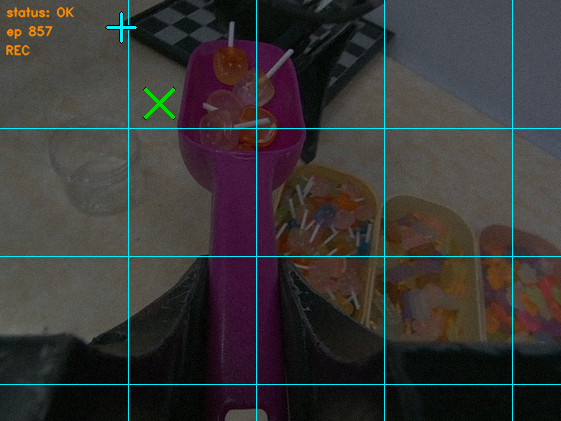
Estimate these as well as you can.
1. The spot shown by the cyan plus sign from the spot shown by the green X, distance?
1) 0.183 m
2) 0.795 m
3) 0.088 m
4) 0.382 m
1
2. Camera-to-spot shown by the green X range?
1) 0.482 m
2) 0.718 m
1
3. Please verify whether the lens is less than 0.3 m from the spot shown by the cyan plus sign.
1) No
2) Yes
1
